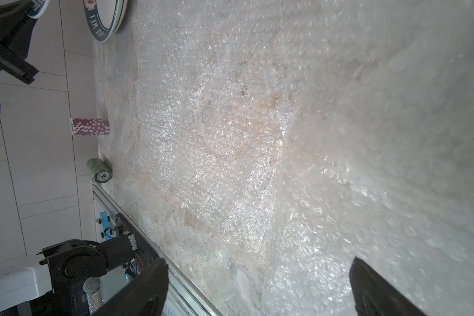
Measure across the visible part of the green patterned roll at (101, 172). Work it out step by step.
Physical span: about 7.6 cm
Edge pixels: (94, 158), (106, 182)
Apparent span = sqrt((106 - 94)^2 + (182 - 158)^2) = 27 px
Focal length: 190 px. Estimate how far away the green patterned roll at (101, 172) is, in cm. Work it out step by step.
Depth = focal length * physical span / apparent span = 190 * 7.6 / 27 = 53.5 cm
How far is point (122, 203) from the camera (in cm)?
50.4
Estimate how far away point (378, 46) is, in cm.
14.2
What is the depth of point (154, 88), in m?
0.34
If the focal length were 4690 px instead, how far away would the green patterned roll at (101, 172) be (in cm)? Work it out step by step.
Depth = focal length * physical span / apparent span = 4690 * 7.6 / 27 = 1320.1 cm
